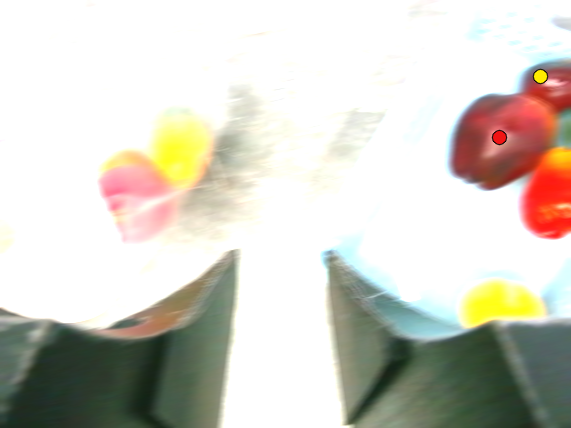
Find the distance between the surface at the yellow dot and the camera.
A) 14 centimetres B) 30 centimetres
B)
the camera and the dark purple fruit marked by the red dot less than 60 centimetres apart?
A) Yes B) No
A)
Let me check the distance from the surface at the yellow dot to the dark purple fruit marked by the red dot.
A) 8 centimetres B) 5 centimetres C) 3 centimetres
A)
